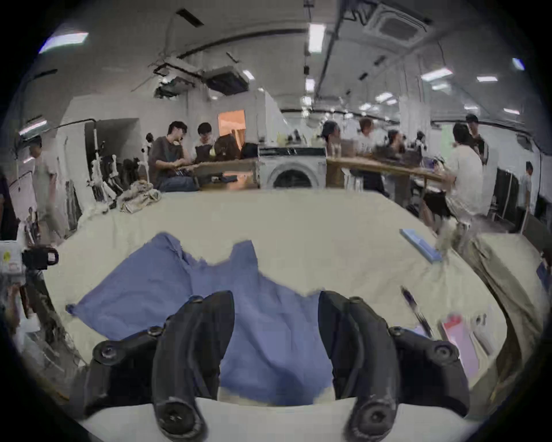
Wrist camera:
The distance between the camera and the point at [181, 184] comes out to 4.8 feet.
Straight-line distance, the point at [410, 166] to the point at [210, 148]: 6.4 feet.
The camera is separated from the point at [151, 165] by 4.4 feet.
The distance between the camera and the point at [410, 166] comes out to 3.7 feet.
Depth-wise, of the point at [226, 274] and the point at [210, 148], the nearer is the point at [226, 274].
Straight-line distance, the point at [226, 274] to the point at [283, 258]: 0.5 feet.
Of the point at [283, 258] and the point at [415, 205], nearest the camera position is the point at [283, 258].
